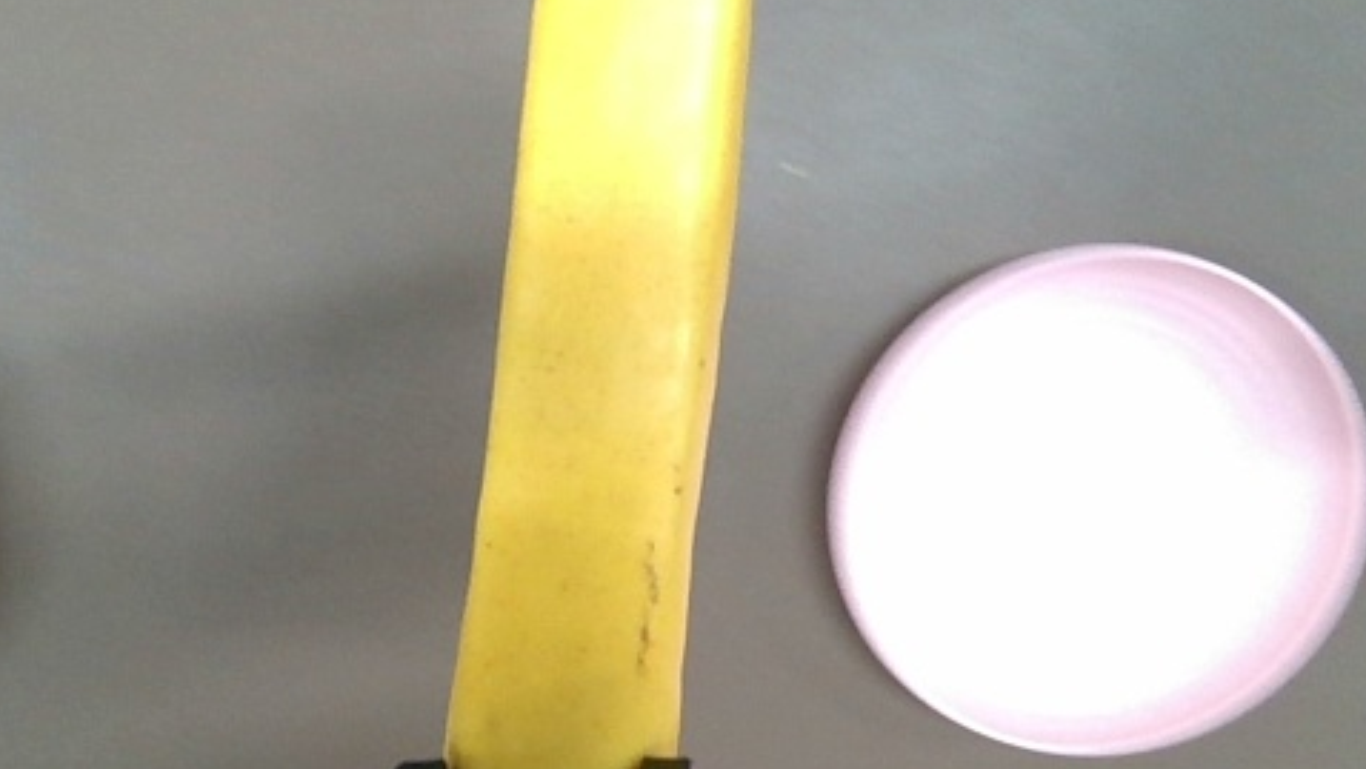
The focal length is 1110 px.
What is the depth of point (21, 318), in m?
0.444
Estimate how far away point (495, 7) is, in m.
0.414
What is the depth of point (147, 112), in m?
0.427
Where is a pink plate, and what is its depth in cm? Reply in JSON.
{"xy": [1107, 467], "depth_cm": 42.6}
